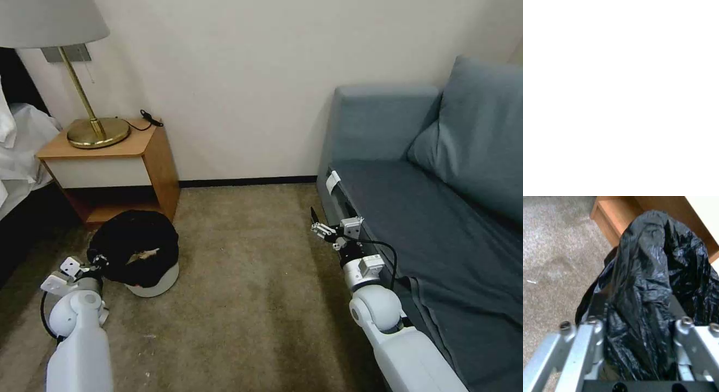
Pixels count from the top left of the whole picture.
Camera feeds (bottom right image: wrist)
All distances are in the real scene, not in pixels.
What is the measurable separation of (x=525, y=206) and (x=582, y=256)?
7.65 inches

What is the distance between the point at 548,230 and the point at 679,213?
575 millimetres

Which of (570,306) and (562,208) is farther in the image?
(562,208)

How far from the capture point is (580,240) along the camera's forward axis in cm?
46.7

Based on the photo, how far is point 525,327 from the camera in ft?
0.929

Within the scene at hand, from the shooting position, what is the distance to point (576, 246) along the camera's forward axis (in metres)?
0.445

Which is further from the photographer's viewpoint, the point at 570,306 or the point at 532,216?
the point at 532,216

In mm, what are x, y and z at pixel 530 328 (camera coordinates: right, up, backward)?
(-197, -56, -287)

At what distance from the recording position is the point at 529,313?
29.7cm

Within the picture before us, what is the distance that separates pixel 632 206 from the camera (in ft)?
2.132

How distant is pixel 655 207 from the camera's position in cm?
67.7

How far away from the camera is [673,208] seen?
2.094 ft

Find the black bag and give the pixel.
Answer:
(648, 286)

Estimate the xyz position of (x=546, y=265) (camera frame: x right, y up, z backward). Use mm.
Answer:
(-204, 59, -362)

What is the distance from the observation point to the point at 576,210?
512 mm

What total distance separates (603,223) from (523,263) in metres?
0.312

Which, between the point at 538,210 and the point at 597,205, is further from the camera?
the point at 597,205

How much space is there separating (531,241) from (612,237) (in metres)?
0.281
